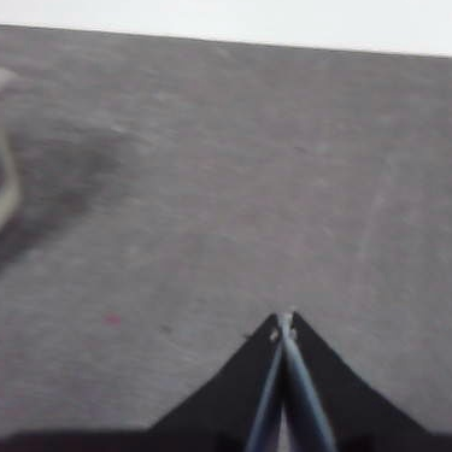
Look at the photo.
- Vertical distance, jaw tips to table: 169 mm
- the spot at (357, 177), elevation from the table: 0 mm
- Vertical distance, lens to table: 268 mm
